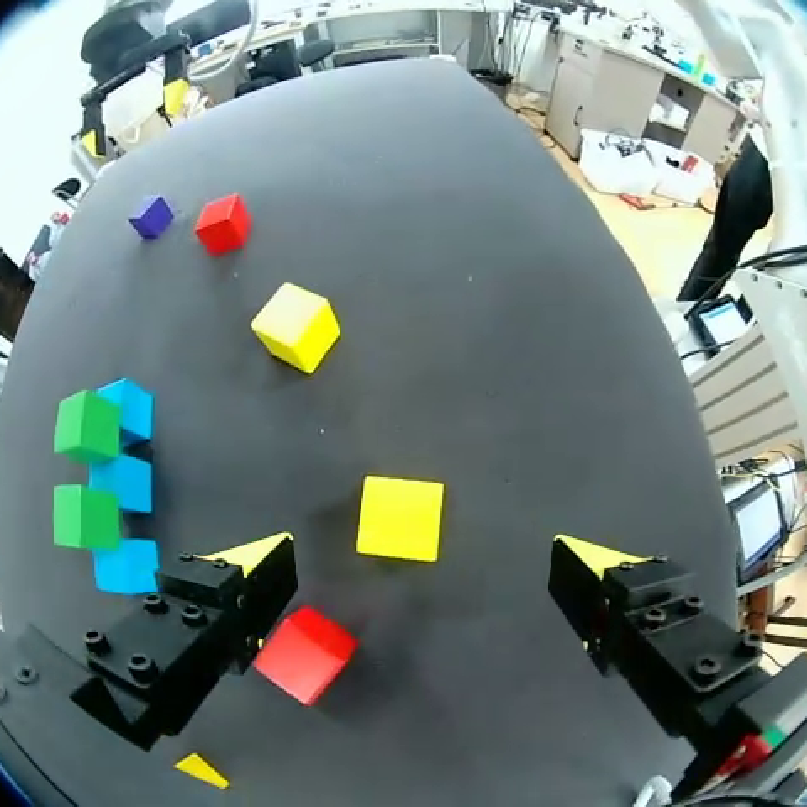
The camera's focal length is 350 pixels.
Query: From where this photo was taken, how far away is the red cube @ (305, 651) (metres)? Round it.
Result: Roughly 0.11 metres.
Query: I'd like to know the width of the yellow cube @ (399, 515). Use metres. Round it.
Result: Roughly 0.03 metres.
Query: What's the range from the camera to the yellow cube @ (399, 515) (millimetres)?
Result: Roughly 127 millimetres.
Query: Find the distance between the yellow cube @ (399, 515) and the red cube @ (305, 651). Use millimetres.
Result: Roughly 70 millimetres.
